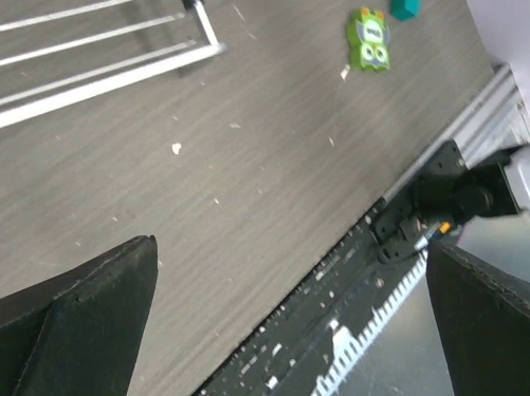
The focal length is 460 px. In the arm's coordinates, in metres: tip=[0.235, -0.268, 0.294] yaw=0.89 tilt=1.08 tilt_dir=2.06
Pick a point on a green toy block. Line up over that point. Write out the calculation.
Green toy block: at (365, 30)
Spot straight below the gripper: (95, 232)
Offset right in the image ≈ 0.283 m
Offset up in the image ≈ 0.235 m
Image right, in the arm's axes = (cos(yaw), sin(yaw)) = (cos(0.89), sin(0.89)) = (0.629, 0.777)
Image up, in the arm's axes = (-sin(yaw), cos(yaw)) = (-0.777, 0.629)
Move = offset right * image right + offset up * image up = 0.283 * (0.629, 0.777) + 0.235 * (-0.777, 0.629) = (-0.005, 0.368) m
New position = tip + move = (0.235, -0.268) + (-0.005, 0.368) = (0.230, 0.100) m
Distance to move = sqrt((-0.005)^2 + 0.368^2) = 0.368 m
Lined up before the move (within 0.02 m)? 0.368 >= 0.02, so no
